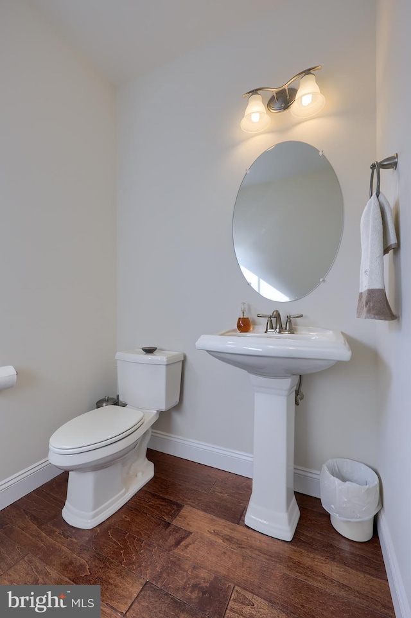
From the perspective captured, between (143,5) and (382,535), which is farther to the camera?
(143,5)

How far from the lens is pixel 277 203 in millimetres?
1571

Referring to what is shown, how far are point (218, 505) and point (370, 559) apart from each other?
2.19 feet

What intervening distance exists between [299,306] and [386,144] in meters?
0.78

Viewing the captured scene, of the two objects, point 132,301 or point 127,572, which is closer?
point 127,572

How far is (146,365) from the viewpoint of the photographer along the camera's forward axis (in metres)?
1.67

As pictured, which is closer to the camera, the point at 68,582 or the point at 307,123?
the point at 68,582

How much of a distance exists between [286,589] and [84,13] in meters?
2.92

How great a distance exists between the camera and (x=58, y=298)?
1.68 m

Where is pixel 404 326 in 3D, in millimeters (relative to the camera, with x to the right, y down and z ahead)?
(618, 55, 861)

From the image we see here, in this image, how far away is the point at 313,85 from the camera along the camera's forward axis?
1.36 meters

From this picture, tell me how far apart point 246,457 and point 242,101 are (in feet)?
6.89

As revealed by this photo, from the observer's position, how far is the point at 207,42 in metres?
1.73

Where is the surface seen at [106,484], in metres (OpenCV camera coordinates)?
(-0.48, 0.85, 1.34)

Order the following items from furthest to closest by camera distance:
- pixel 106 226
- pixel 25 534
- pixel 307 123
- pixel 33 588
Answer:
pixel 106 226 → pixel 307 123 → pixel 25 534 → pixel 33 588

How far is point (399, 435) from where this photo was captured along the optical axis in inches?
35.0

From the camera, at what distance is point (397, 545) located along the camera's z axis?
908 millimetres

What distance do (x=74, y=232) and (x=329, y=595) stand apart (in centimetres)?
213

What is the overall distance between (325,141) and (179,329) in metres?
1.33

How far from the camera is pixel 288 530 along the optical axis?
3.96ft

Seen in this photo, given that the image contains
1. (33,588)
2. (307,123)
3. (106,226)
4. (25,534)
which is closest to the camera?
(33,588)

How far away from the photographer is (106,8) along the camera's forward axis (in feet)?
5.08

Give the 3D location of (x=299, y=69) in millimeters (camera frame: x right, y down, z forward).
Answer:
(503, -1283, 1481)
